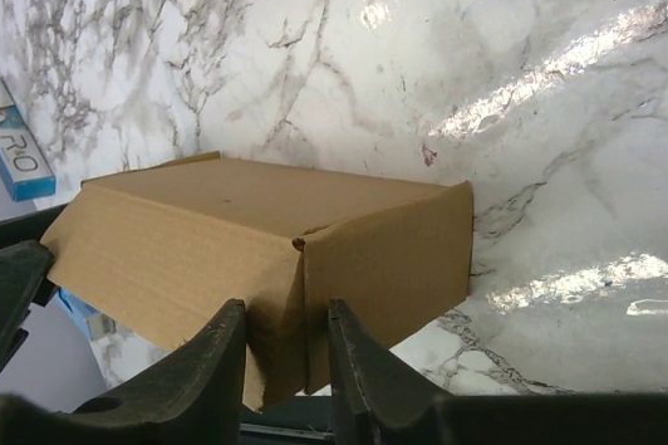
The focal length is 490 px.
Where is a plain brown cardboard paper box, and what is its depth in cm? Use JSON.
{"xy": [171, 239], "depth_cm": 18.0}
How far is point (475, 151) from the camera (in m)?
0.189
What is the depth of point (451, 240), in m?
0.192
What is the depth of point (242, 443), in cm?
43.3
